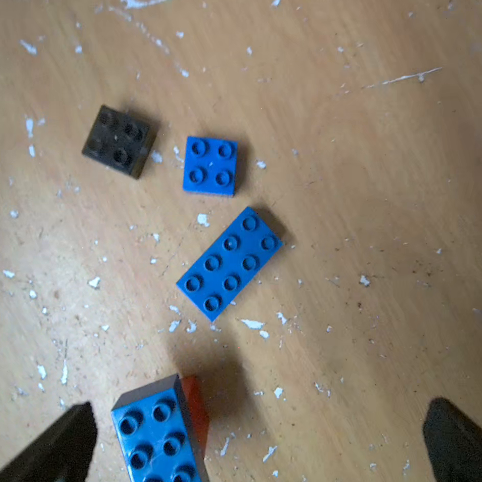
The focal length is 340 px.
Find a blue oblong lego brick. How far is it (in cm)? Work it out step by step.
Pixel: (247, 245)
Edge pixels: (193, 302), (266, 225)
Apparent size = √((266 − 193)² + (302 − 225)²) = 106 px
Physical size ≈ 6.2 cm
Distance from the camera = focal length × physical size / apparent size = 340 × 6.2 / 106 = 19.9 cm
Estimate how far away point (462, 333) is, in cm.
23.8
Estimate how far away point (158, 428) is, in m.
0.167
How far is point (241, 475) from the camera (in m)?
0.225
